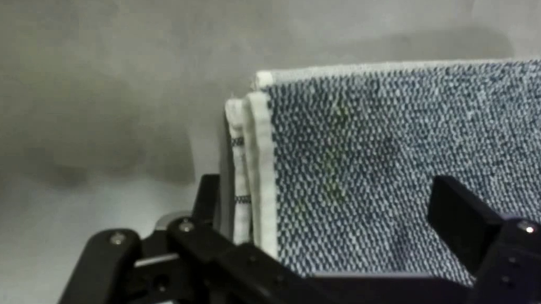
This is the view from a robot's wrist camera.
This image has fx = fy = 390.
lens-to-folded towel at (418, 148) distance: 0.186 metres
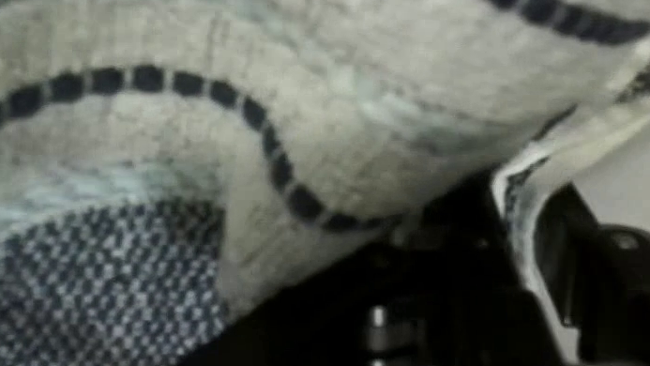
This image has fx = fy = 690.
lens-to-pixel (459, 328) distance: 0.102 metres
